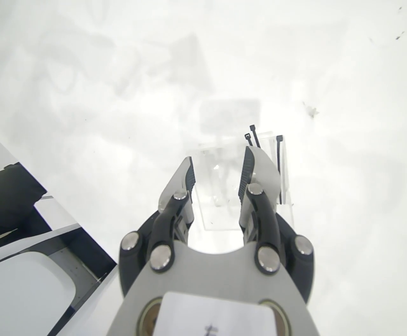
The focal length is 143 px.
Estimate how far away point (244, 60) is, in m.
0.15
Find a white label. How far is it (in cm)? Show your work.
Location: (216, 315)
Edges: (158, 313), (274, 313)
Apparent size = 274 - 158 = 116 px
Physical size ~ 3.6 cm
Distance = focal length * physical size / apparent size = 143 * 3.6 / 116 = 4.4 cm
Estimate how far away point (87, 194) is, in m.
0.25
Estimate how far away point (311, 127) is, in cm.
14.7
